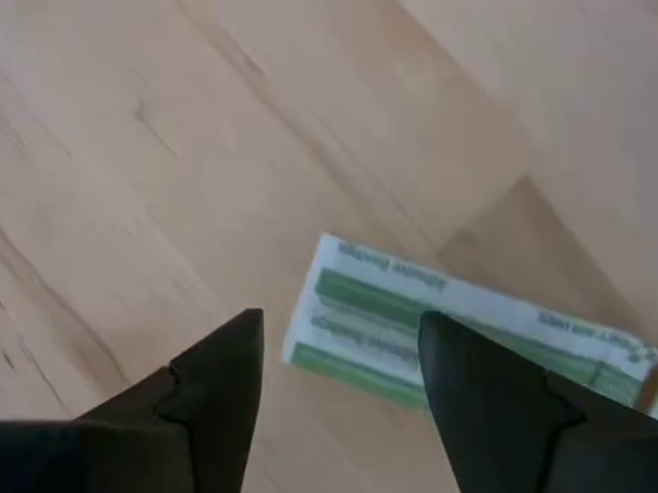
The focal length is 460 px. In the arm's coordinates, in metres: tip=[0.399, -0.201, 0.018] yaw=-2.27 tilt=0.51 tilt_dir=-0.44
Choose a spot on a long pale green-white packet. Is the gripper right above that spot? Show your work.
Long pale green-white packet: pixel (369, 291)
Spot straight below the gripper: (352, 336)
Gap right in the picture: about 0.005 m
Gap up in the picture: about 0.012 m
Picture right, in the arm's axes = (cos(yaw), sin(yaw)) = (cos(-2.27), sin(-2.27)) = (-0.644, -0.765)
Picture up, in the arm's axes = (-sin(yaw), cos(yaw)) = (0.765, -0.644)
Move = gap right * picture right + gap up * picture up = 0.005 * (-0.644, -0.765) + 0.012 * (0.765, -0.644) = (0.006, -0.012) m
New position = tip + move = (0.399, -0.201) + (0.006, -0.012) = (0.405, -0.213) m
Distance to move = sqrt(0.006^2 + (-0.012)^2) = 0.013 m
Lined up (within 0.02 m)? 0.013 < 0.02, so yes
